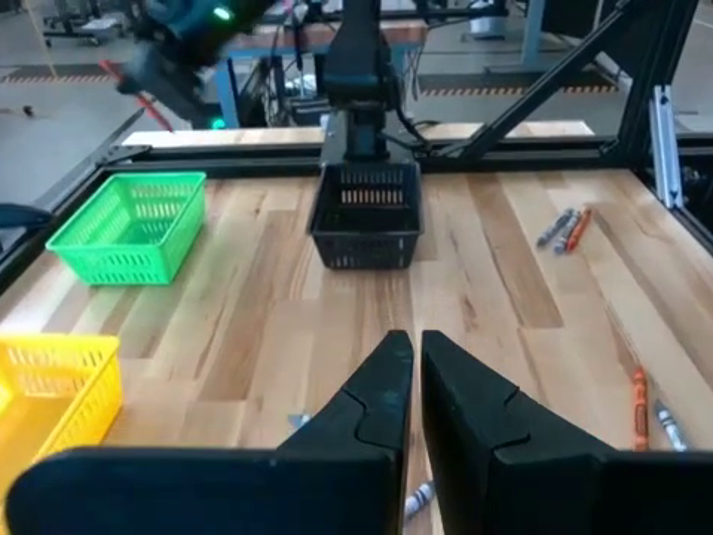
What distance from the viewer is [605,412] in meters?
0.341

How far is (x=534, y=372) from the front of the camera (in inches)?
14.80

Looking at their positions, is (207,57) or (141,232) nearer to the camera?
(207,57)

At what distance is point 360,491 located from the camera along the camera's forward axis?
1.36 inches

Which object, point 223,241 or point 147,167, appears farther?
point 147,167

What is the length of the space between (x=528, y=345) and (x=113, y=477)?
40.3 cm

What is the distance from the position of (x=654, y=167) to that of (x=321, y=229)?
1.411 ft

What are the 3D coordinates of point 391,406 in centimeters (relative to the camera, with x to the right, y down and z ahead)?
(0.5, 2.0, 6.8)

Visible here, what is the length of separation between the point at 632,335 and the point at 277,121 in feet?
7.159

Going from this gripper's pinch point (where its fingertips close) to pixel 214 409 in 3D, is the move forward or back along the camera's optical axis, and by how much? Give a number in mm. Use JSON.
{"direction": "forward", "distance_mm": 256}

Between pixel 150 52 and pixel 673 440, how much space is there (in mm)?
460

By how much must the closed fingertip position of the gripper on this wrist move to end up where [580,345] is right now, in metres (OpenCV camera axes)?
(0.174, 0.046, 0.287)

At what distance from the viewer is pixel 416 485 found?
30.6 cm

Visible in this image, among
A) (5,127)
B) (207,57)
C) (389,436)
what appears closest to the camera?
(389,436)

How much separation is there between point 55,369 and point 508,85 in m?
3.679

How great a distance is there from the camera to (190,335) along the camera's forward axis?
43.3cm

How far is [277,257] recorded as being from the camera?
0.520 metres

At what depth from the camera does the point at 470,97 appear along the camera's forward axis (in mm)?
3308

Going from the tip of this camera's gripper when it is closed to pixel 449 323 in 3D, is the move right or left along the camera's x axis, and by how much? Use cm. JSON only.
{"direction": "right", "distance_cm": 6.9}

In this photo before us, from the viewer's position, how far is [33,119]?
3458 millimetres

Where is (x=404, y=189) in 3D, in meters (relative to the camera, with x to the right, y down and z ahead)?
(0.058, -0.093, 0.576)

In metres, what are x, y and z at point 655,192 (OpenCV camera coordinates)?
(0.379, -0.095, 0.593)

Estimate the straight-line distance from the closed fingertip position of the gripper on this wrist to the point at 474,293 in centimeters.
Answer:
36.2

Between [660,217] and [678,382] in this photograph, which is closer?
[678,382]

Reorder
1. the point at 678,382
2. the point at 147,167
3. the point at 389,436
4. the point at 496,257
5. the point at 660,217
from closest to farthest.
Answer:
the point at 389,436
the point at 678,382
the point at 496,257
the point at 660,217
the point at 147,167

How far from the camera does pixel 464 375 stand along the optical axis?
0.079 meters

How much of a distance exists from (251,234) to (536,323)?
1.069ft
